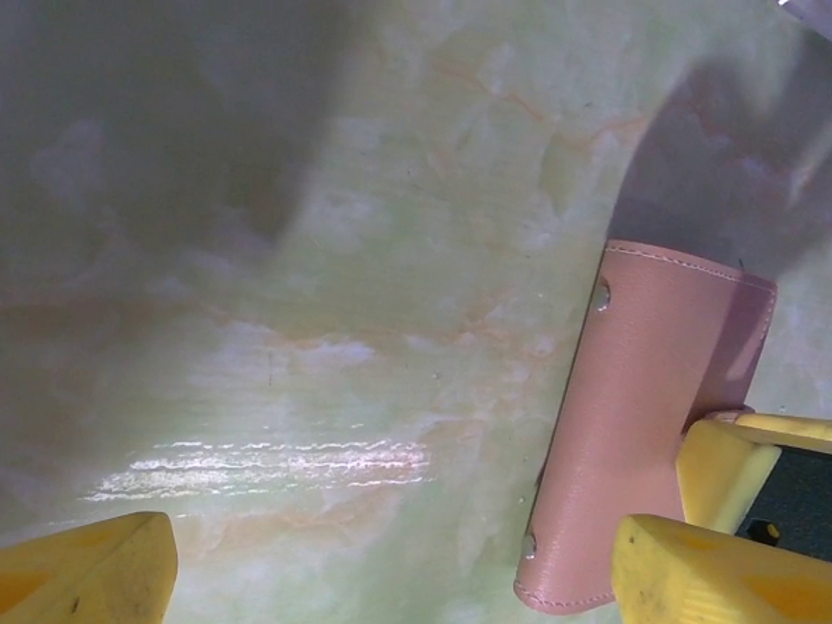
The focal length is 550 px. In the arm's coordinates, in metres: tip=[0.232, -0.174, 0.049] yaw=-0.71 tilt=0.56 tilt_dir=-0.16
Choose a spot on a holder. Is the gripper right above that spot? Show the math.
Holder: at (652, 406)
Spot straight below the gripper: (315, 429)
Offset right in the picture ≈ 0.091 m
Offset up in the picture ≈ -0.003 m
Picture right, in the arm's axes = (cos(yaw), sin(yaw)) = (cos(-0.71), sin(-0.71)) = (0.758, -0.652)
Picture up, in the arm's axes = (-sin(yaw), cos(yaw)) = (0.652, 0.758)
Move = offset right × picture right + offset up × picture up = 0.091 × (0.758, -0.652) + (-0.003) × (0.652, 0.758) = (0.067, -0.062) m
Goal = tip + move = (0.232, -0.174) + (0.067, -0.062) = (0.299, -0.236) m
Distance to move = √(0.067² + (-0.062)²) = 0.091 m
Lined up (within 0.02 m)? 0.091 ≥ 0.02, so no
